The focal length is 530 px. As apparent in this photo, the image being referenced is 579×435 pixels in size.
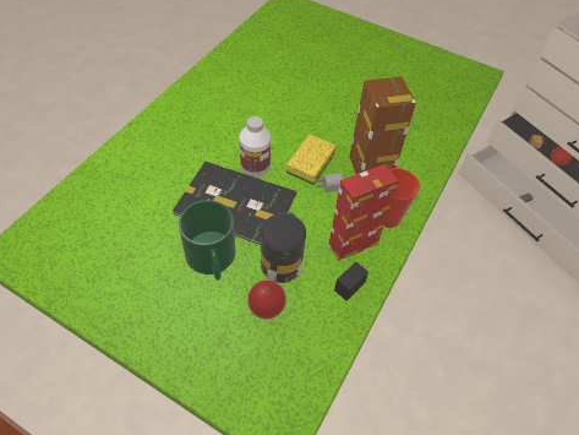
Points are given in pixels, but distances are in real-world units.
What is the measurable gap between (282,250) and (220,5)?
2241 mm

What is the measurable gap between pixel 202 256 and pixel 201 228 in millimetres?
93

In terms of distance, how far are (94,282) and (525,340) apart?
137.9 centimetres

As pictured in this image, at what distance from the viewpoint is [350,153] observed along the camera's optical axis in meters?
1.084

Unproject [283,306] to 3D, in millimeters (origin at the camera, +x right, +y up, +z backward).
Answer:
(-10, -143, -858)

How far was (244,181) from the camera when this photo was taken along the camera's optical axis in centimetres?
103.3

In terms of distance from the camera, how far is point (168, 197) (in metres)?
1.016

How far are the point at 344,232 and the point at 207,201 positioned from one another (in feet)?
0.780

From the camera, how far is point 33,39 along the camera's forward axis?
8.129ft

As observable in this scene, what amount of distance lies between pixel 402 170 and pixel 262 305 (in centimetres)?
35.0

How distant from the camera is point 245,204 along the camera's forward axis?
3.288 ft

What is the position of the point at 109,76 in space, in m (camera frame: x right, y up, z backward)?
(-0.816, 0.638, -2.349)

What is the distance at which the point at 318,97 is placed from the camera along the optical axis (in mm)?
1201

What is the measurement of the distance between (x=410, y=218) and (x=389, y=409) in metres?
0.785

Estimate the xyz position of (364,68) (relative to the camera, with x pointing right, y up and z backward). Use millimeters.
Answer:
(183, 367, -1270)

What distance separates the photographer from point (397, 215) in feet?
3.135

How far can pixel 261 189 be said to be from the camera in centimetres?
102.5

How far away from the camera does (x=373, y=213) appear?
0.871m
